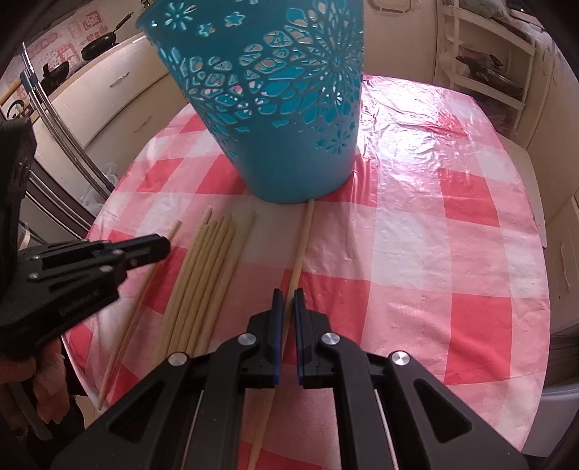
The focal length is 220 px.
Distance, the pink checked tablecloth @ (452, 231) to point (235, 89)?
About 15.9 cm apart.
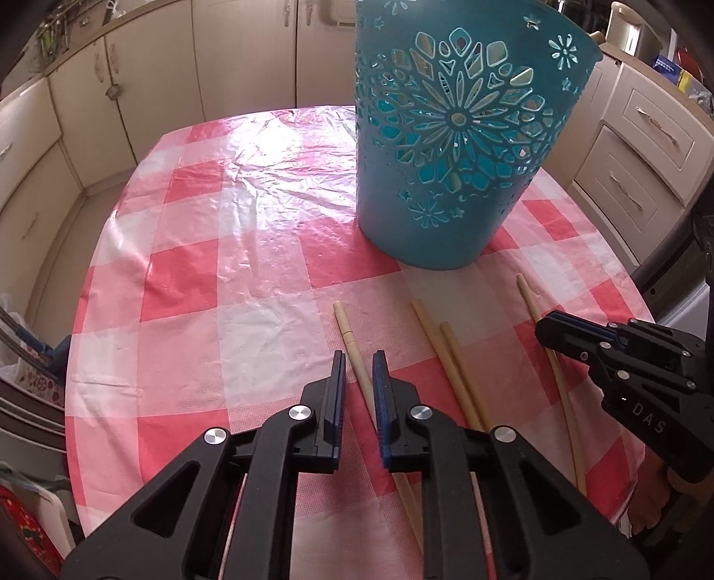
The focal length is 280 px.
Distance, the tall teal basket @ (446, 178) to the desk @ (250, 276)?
About 11.8 cm apart.
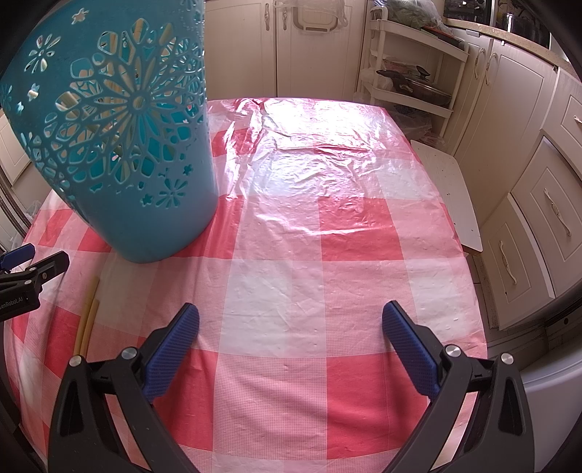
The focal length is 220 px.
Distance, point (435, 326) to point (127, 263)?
About 20.8 cm apart.
